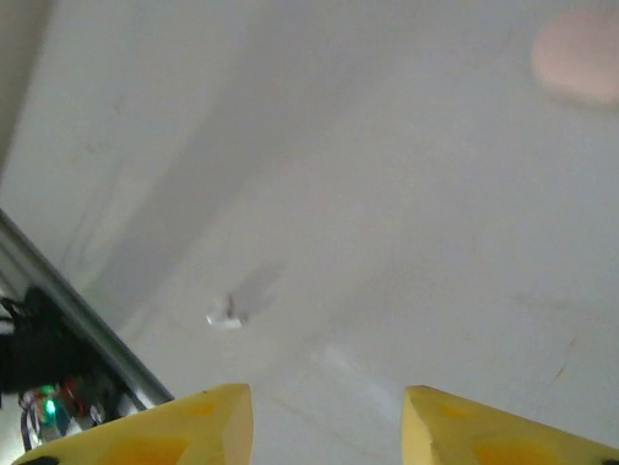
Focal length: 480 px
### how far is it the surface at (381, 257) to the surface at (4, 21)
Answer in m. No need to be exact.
0.59m

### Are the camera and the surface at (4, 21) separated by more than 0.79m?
Nope

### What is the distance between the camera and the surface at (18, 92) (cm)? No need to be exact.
65cm

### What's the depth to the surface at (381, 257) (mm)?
313mm

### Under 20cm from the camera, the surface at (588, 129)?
Nope

